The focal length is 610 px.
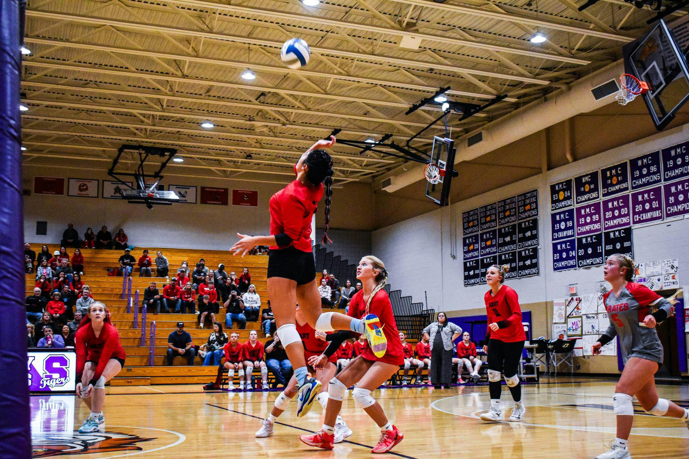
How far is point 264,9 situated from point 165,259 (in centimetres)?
1243

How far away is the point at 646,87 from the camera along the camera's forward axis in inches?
396

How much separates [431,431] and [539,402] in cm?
441

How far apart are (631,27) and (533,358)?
904 centimetres

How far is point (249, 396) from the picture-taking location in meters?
11.9

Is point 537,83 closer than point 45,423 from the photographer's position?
No

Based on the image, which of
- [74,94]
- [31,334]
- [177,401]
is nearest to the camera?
[177,401]

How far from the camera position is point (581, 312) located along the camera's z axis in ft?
58.9

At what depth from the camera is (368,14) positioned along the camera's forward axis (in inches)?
567

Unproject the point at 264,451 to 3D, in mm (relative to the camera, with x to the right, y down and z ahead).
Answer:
(-621, 1712, 4711)

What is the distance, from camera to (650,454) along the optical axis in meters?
4.43

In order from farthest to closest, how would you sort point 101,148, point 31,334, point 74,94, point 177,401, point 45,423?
1. point 101,148
2. point 74,94
3. point 31,334
4. point 177,401
5. point 45,423

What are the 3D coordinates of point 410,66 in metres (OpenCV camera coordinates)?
(1.77, -4.37, 16.41)

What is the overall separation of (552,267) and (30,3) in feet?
52.0

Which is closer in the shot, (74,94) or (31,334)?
(31,334)

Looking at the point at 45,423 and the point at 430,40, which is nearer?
the point at 45,423

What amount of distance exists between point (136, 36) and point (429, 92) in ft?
28.6

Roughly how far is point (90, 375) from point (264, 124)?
1648 cm

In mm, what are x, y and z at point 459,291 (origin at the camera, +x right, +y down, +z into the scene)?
(4404, 2357, 23328)

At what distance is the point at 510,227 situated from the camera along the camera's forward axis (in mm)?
21062

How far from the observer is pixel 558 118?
17.5 m

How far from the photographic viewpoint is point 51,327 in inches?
605

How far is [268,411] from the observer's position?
8641 mm
